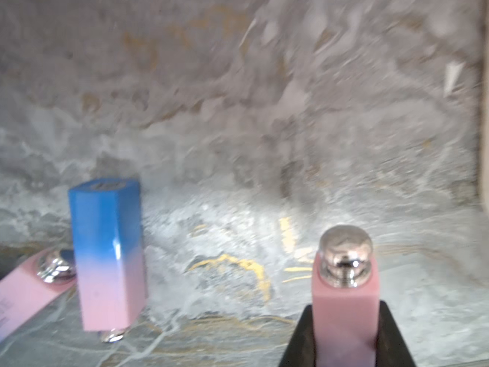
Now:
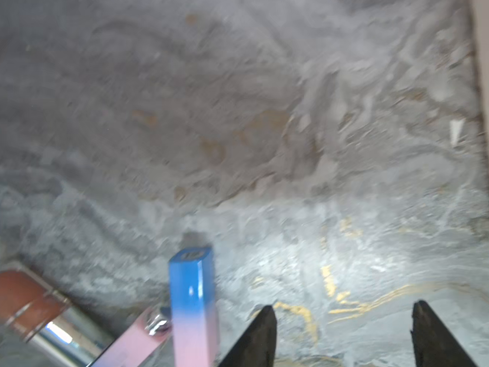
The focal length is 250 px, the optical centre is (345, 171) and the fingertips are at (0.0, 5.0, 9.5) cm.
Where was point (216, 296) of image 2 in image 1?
[145, 242]
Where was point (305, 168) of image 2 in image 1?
[267, 94]
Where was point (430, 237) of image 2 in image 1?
[407, 196]
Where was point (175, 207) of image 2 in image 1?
[84, 122]
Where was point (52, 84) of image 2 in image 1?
out of view
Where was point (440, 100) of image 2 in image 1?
[440, 34]
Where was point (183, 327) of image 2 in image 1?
[92, 276]
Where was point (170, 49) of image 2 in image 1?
out of view
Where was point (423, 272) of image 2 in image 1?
[394, 234]
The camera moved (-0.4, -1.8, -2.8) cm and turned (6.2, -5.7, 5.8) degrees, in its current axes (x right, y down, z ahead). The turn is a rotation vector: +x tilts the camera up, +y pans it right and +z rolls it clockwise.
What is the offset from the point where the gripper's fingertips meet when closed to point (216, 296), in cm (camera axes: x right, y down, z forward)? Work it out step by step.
Match in image 1: (145, 242)
Lens distortion: small
Corrected for the turn = (145, 242) rotated by (-6.2, 5.7, -5.8) degrees = (185, 284)
Parallax in x = 185 - 216 = -31 px
Pixels from centre = 185 - 345 = -160 px
Depth = (focal length * move right - pixels from centre * move ahead) / parallax = (250 * (-0.4) - (-160) * (-2.8)) / (-31) = (-100 - 448) / (-31) = -548 / (-31) = 17.7 cm
Right of the camera ≈ -9.1 cm
Down from the camera ≈ 8.3 cm
Offset = (right, down, depth) - fingertips = (-9.1, 8.3, 17.7) - (0.0, 5.0, 9.5) = (-9.1, 3.3, 8.2) cm
If I closed now, would that point be between the fingertips? no
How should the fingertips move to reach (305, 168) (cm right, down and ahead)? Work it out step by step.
Match in image 1: (267, 94)
Lens distortion: small, but non-square pixels can throw off triangulation
Depth by eye ≈ 16.7 cm
Right of the camera = (x - centre x) * depth / focal length = (305 - 345) * 16.7 / 250 = -2.7 cm
Down from the camera = (y - centre y) * depth / focal length = (168 - 171) * 16.7 / 250 = -0.2 cm
Offset = (right, down, depth) - fingertips = (-2.7, -0.2, 16.7) - (0.0, 5.0, 9.5) = (-2.7, -5.2, 7.2) cm
If I closed now, would that point be between the fingertips? no
